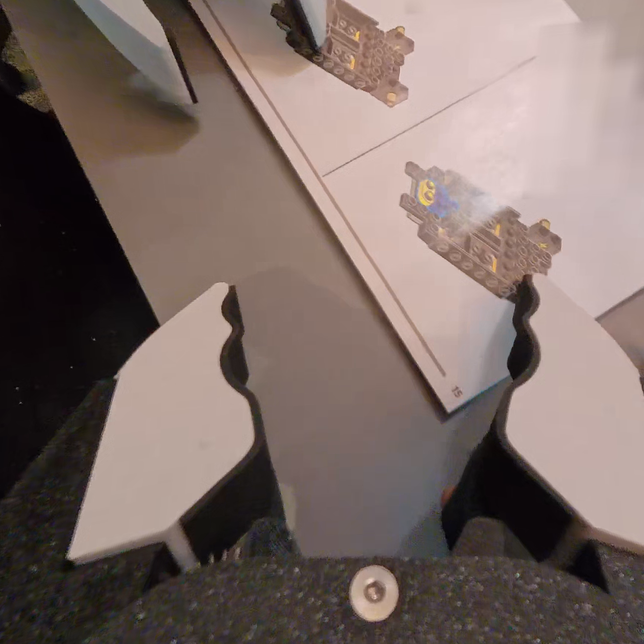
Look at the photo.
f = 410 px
Input: how far away is the spot at (233, 266) from the camera in this shot
Use millimeters. Format: JSON
Output: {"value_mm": 153}
Input: How far does the camera sit from the spot at (370, 107)? Use millimeters. Format: JSON
Output: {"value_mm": 154}
Input: closer to camera: the spot at (228, 499) or the spot at (61, 21)? Format: JSON
Output: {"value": "spot at (228, 499)"}
Input: For this image, determine the depth of the spot at (131, 439). Use millimeters. Format: JSON
Output: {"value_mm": 80}
Input: Is the spot at (516, 447) nearer the camera than the spot at (369, 304) is? Format: JSON
Output: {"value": true}
